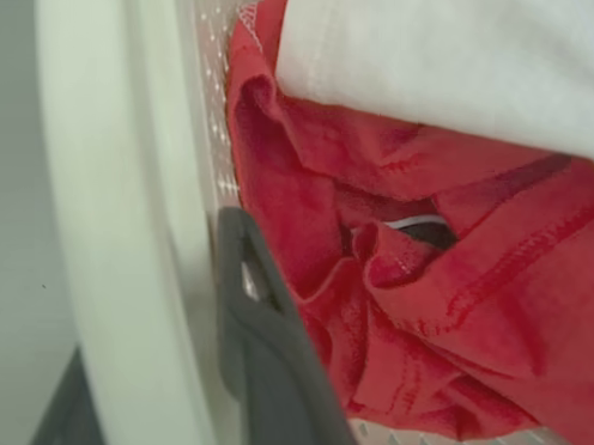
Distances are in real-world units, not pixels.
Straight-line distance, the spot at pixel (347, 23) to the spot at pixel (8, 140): 14.8 centimeters.
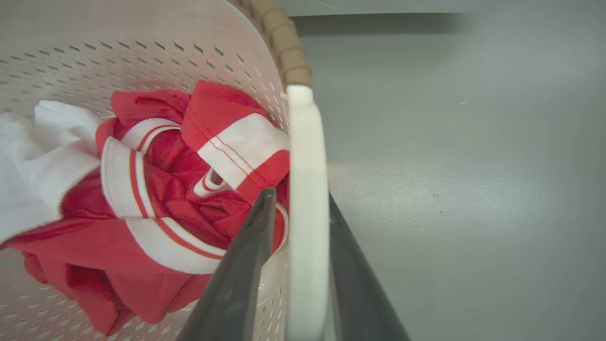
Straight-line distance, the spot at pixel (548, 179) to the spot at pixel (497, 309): 10.9 centimeters.
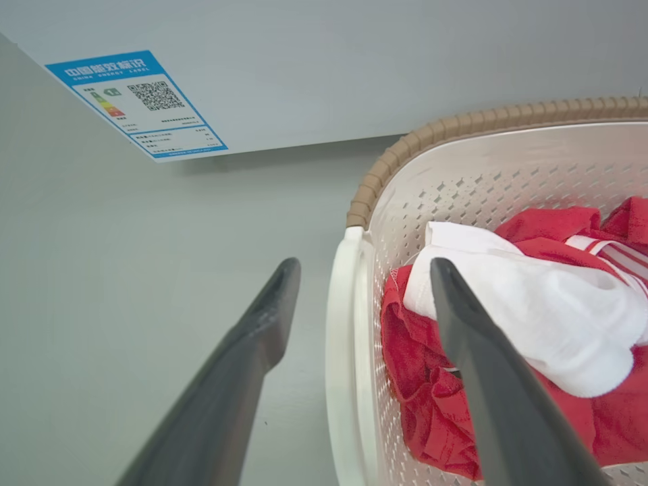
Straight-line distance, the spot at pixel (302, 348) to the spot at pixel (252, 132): 18.4 centimeters.
